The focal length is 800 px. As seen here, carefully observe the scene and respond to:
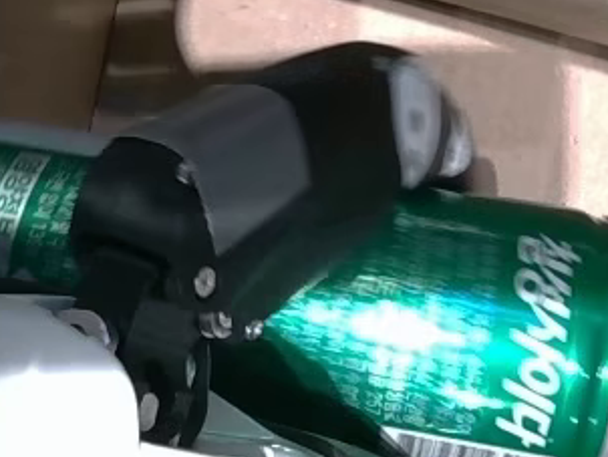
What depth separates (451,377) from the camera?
0.408ft

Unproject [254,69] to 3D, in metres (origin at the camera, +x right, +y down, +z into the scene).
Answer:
(-0.014, -0.047, 0.234)

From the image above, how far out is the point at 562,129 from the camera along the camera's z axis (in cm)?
22.7

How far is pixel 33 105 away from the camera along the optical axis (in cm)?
20.3

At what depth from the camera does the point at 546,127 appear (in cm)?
22.8

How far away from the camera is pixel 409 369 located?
0.125 metres

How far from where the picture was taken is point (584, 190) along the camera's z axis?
0.231 meters

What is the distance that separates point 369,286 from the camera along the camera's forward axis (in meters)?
0.125

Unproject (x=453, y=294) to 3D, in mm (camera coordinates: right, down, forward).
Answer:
(24, 10, 125)

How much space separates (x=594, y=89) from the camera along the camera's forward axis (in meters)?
0.224

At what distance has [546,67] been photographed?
8.80 inches

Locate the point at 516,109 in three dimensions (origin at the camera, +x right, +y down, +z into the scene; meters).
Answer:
(0.062, -0.035, 0.227)
